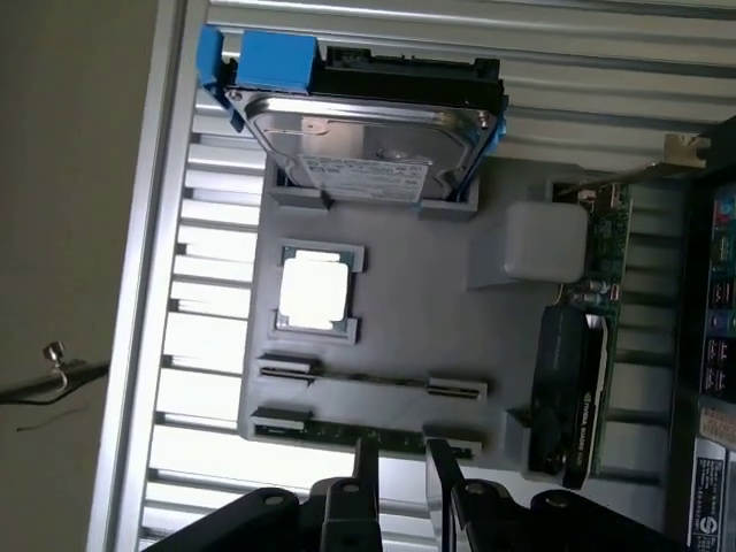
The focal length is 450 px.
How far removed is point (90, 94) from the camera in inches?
49.71

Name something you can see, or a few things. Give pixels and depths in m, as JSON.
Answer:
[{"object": "square processor chip", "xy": [314, 289], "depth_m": 0.293}, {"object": "grey fixture", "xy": [401, 323], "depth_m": 0.302}, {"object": "upright graphics card", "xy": [581, 381], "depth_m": 0.226}, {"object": "white block", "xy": [544, 242], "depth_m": 0.165}, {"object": "hard drive", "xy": [369, 138], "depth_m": 0.184}, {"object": "ram", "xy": [335, 432], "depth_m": 0.289}]

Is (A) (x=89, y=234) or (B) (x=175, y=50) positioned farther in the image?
(A) (x=89, y=234)

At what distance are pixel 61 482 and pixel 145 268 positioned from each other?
1.268m

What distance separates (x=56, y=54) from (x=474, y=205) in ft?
4.973

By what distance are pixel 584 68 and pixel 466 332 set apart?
202 millimetres

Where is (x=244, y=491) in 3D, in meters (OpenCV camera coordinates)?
(-0.084, 0.144, 0.308)

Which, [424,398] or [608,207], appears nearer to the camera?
[608,207]

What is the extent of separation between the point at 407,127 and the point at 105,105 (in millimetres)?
1390

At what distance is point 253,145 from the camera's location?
12.55 inches

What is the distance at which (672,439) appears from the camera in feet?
0.931

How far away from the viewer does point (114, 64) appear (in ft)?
4.135

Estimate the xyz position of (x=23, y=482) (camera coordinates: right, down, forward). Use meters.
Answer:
(-0.950, 0.556, 1.238)

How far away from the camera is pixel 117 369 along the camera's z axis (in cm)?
31.4

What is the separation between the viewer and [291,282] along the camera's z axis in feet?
0.962

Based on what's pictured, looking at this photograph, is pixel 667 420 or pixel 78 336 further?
pixel 78 336

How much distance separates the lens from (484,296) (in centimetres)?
30.1

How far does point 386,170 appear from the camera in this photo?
0.729ft
